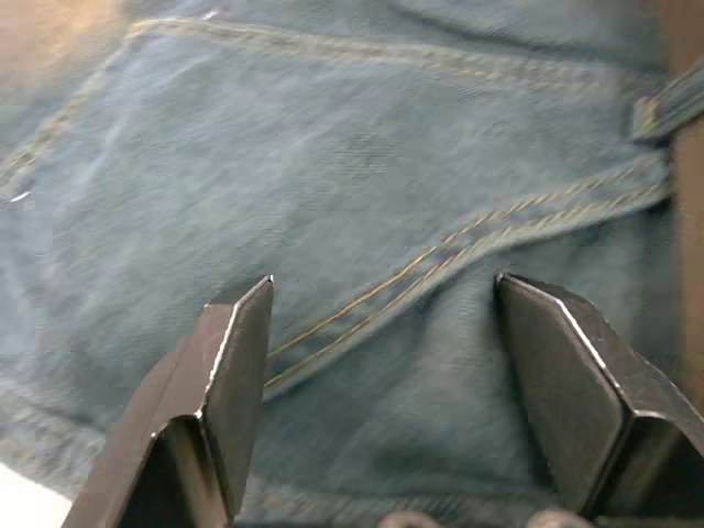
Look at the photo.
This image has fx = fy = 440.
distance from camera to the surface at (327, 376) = 0.10 meters
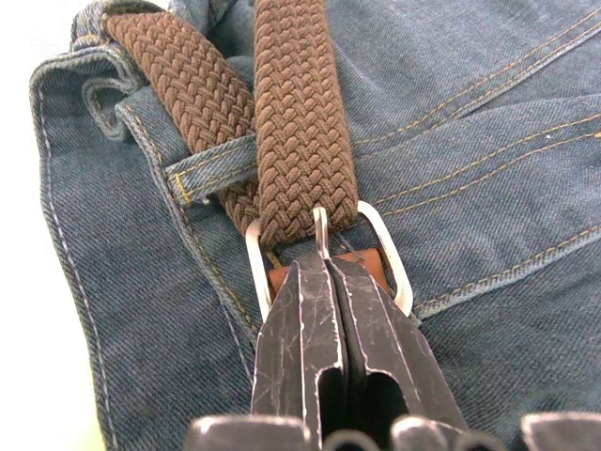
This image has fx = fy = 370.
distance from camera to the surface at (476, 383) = 0.09 meters
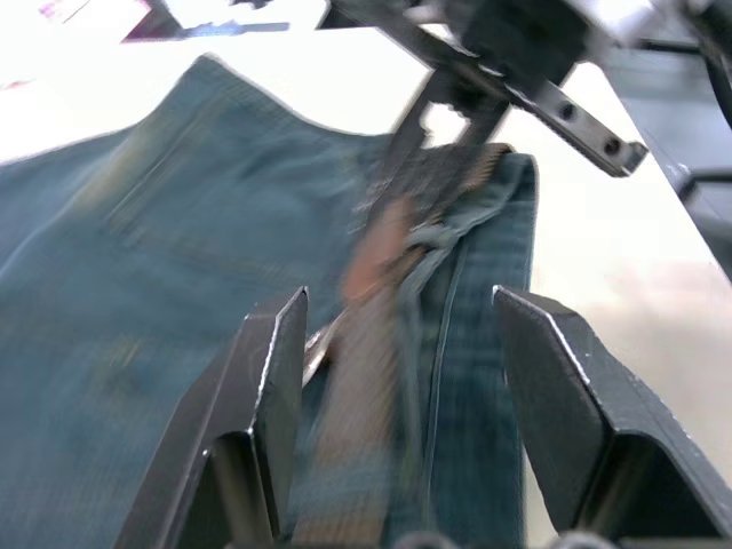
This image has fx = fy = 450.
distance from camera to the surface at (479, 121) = 0.18 meters
